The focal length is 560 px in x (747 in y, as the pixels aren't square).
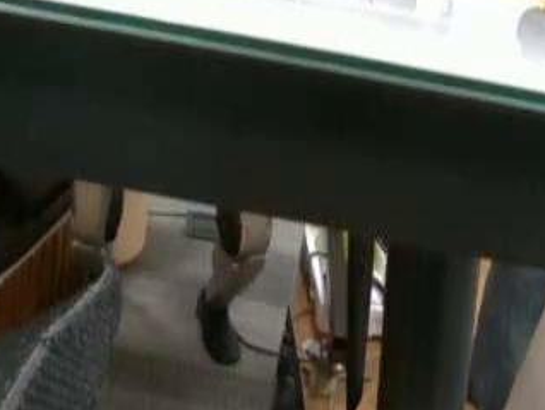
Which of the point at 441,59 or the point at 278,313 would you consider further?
the point at 278,313

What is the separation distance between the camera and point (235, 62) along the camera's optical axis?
170 mm

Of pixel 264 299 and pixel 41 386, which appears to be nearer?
pixel 41 386

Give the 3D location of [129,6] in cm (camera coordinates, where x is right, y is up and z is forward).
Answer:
(-4.4, 4.5, 17.8)

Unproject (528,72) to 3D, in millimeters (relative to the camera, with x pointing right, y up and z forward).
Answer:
(84, 32, 181)

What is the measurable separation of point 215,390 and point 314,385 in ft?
0.93

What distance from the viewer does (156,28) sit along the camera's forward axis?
6.70 inches

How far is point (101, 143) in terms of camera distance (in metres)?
0.19

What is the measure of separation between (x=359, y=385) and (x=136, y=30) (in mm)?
945

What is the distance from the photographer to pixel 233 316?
1365 millimetres

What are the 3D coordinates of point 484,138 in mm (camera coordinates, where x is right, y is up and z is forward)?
(65, 15, 169)

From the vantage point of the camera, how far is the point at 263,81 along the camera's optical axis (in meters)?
0.17

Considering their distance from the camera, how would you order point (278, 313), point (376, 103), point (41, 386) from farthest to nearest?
point (278, 313) > point (376, 103) > point (41, 386)

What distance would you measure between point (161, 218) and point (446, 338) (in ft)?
5.03

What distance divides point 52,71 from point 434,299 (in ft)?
0.59

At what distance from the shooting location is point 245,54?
0.17 meters

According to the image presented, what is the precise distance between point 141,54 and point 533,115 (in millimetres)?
119

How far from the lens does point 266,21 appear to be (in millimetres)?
191

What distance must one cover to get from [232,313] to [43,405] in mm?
1311

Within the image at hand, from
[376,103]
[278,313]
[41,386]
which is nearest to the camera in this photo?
[41,386]

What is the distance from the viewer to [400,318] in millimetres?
270

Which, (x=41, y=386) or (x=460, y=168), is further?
(x=460, y=168)

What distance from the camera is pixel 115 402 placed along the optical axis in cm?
108.6
